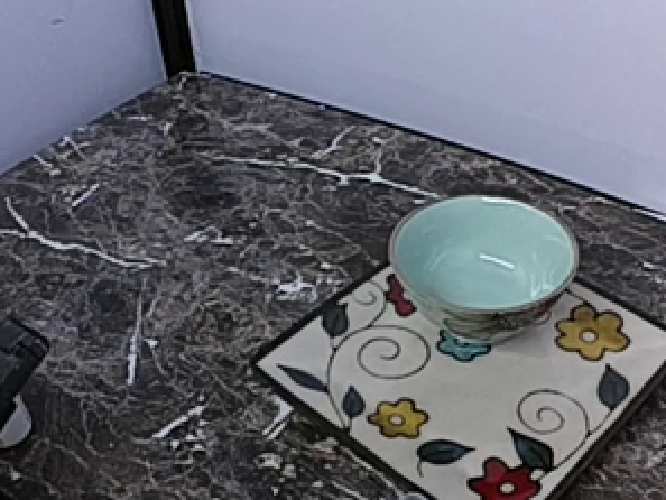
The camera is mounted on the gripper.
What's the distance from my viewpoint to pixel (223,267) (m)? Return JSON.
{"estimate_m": 0.606}
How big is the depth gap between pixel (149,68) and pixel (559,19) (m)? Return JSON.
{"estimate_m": 0.342}
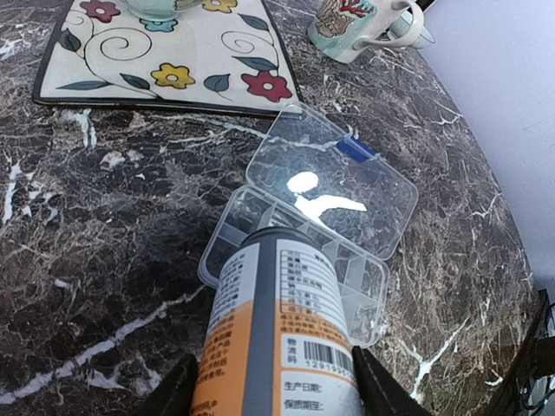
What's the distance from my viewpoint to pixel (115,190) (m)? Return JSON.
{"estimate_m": 0.163}
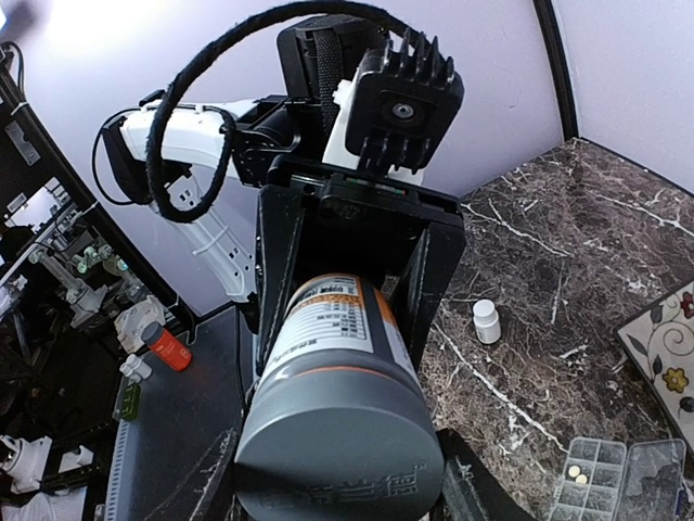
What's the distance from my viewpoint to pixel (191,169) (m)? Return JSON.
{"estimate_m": 0.455}
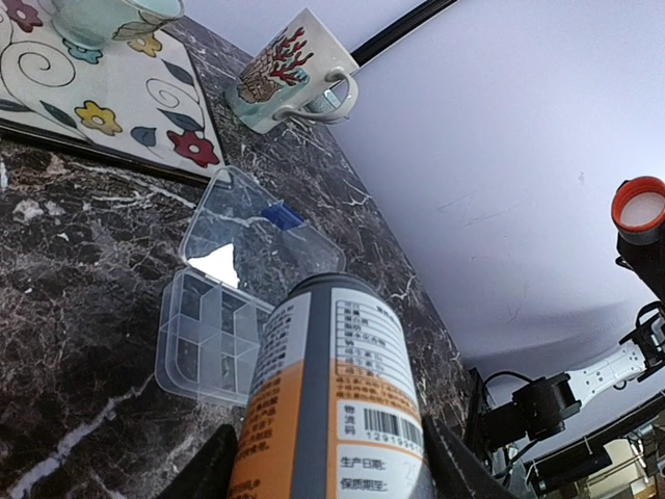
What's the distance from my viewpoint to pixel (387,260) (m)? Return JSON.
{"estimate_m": 0.543}
